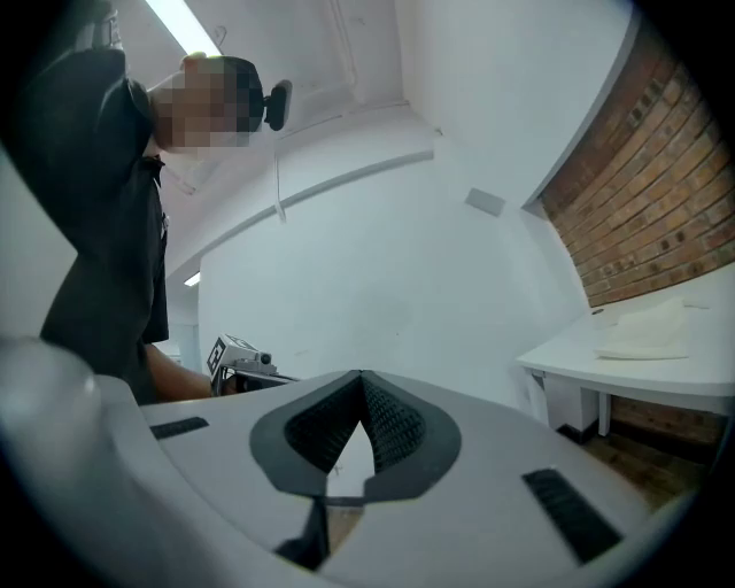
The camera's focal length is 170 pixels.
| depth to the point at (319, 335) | 0.966 m |
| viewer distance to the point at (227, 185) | 1.535 m |
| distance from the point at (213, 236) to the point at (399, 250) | 1.799 m |
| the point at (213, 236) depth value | 1.370 m |
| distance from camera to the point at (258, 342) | 1.042 m |
